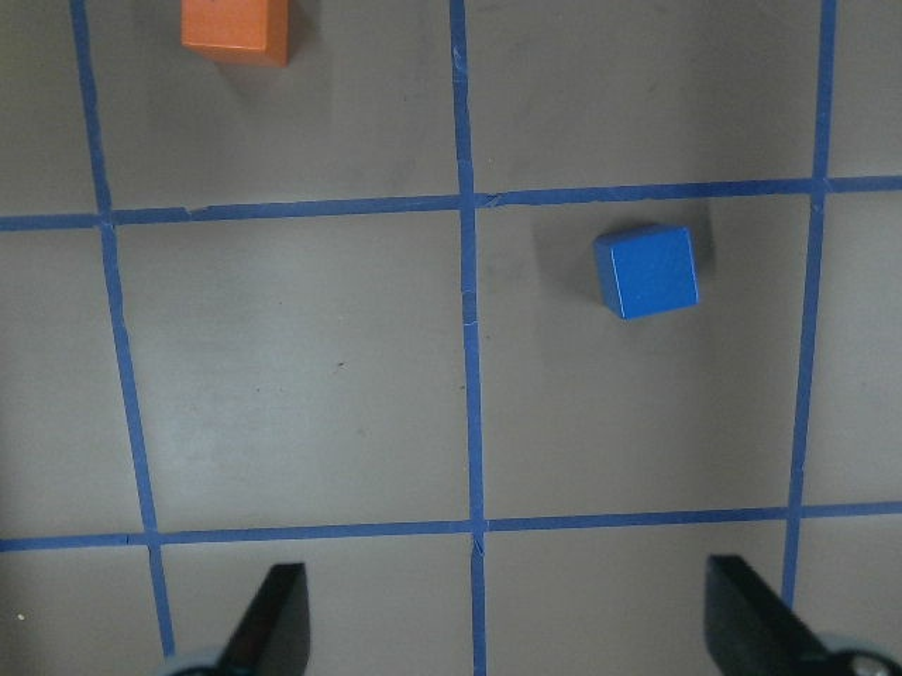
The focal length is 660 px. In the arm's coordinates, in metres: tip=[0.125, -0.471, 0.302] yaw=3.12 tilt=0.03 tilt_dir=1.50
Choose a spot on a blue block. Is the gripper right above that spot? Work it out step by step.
Blue block: pixel (646, 266)
Spot straight below the gripper: (472, 357)
Error right in the picture ≈ 0.107 m
Error up in the picture ≈ 0.064 m
Picture right, in the arm's axes = (cos(yaw), sin(yaw)) = (cos(3.12), sin(3.12)) = (-1.000, 0.022)
Picture up, in the arm's axes = (-sin(yaw), cos(yaw)) = (-0.022, -1.000)
Move = error right × picture right + error up × picture up = 0.107 × (-1.000, 0.022) + 0.064 × (-0.022, -1.000) = (-0.108, -0.062) m
New position = tip + move = (0.125, -0.471) + (-0.108, -0.062) = (0.017, -0.533) m
Length of the move = √((-0.108)² + (-0.062)²) = 0.125 m
Lined up (within 0.02 m)? 0.125 ≥ 0.02, so no
